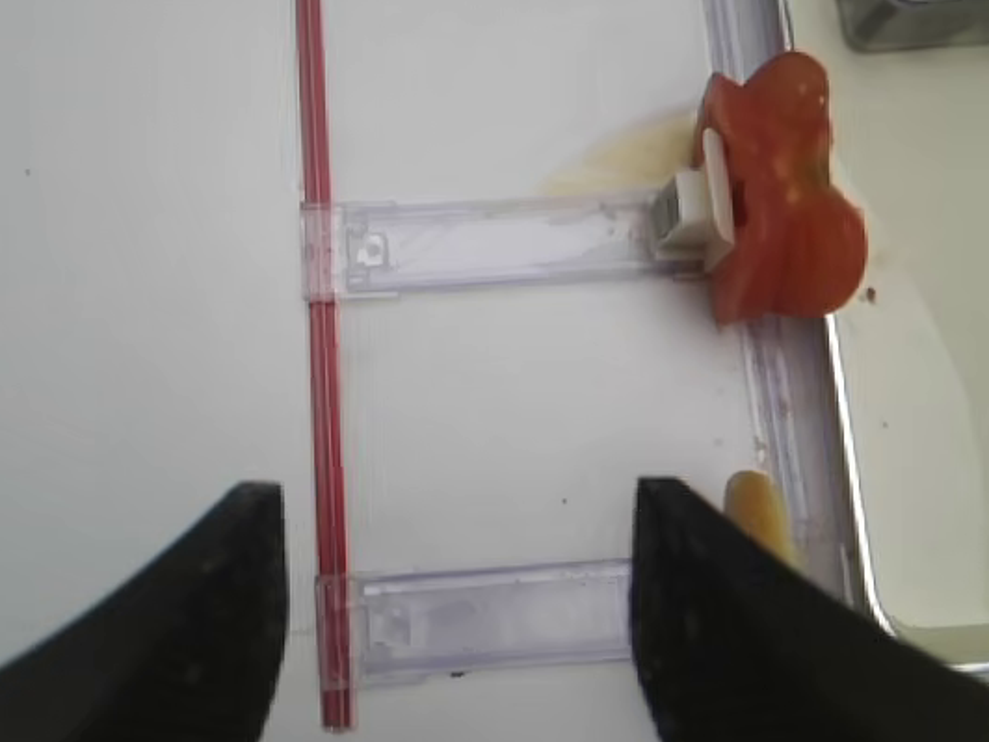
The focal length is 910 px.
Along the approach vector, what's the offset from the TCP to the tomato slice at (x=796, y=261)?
Approx. 18.5 centimeters
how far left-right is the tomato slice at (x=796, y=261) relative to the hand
Right by 11.3 centimeters
